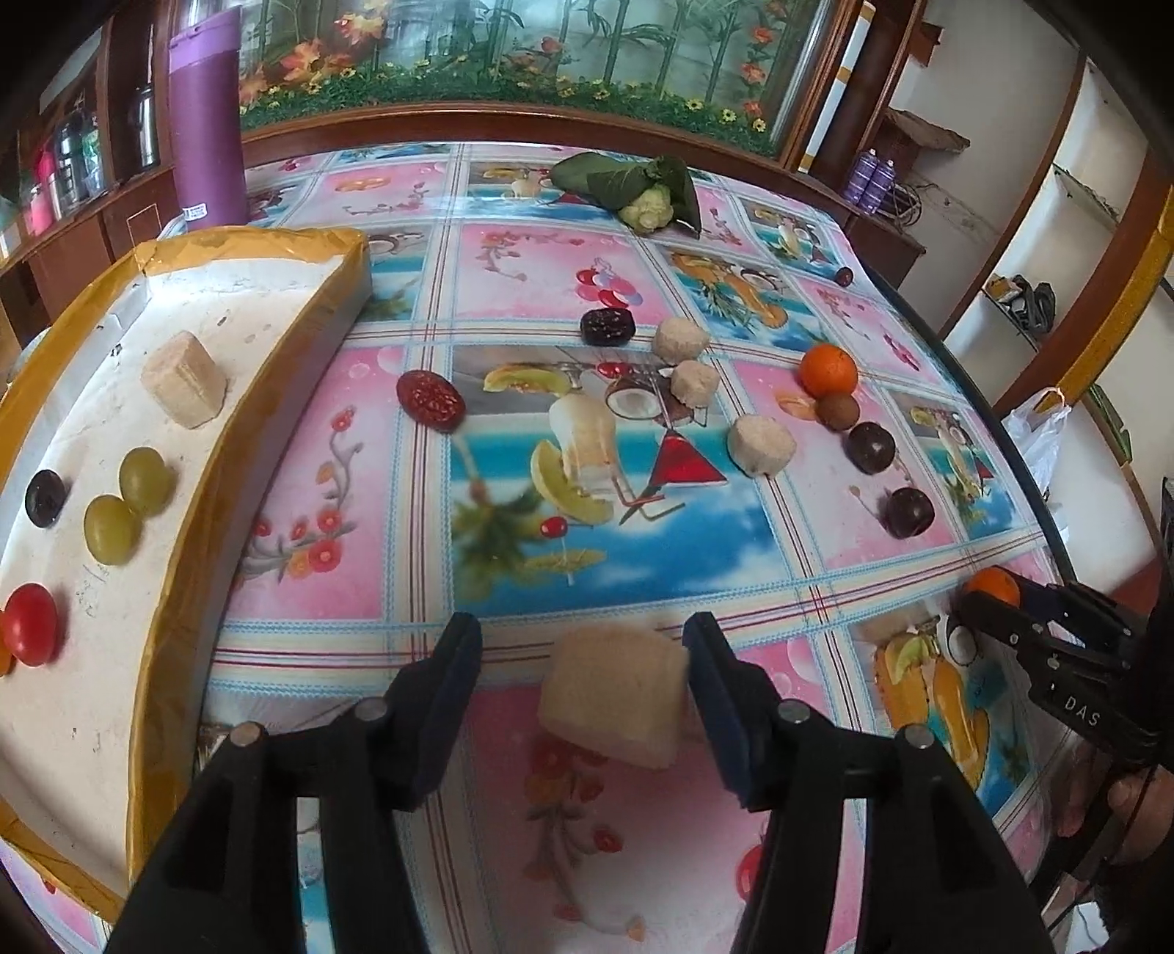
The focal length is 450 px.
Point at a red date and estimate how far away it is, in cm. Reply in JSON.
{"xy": [431, 397], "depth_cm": 15.5}
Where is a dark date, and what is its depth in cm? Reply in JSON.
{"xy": [607, 325], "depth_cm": 19.9}
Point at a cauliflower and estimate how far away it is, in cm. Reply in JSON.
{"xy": [646, 206], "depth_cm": 28.9}
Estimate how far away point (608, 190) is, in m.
0.311
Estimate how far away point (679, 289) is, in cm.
26.4
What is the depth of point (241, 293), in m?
0.182
